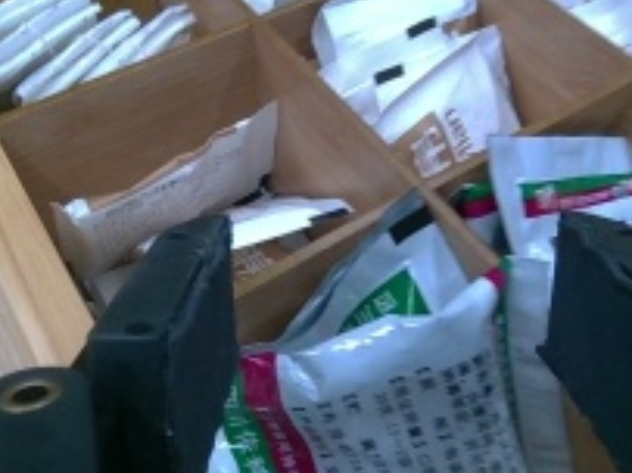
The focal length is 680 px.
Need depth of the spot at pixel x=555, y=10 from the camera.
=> 7.0 inches from the camera.
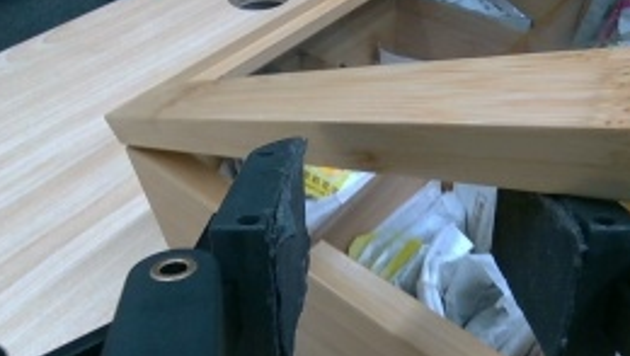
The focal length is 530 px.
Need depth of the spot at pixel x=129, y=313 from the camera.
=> 2.6 inches from the camera.
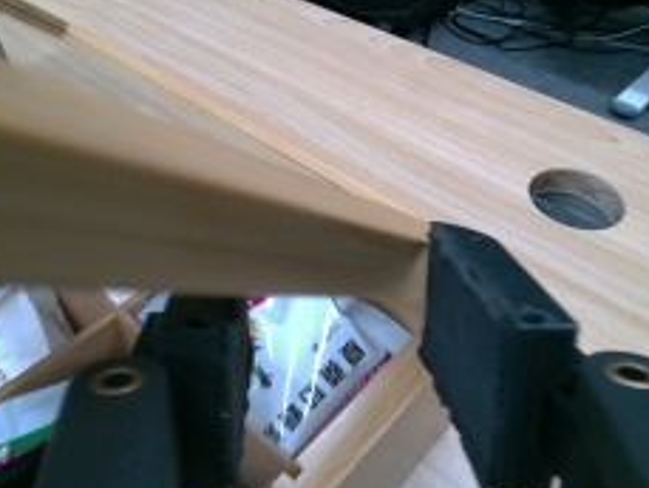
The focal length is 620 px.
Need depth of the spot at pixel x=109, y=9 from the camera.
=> 18.6 inches from the camera.
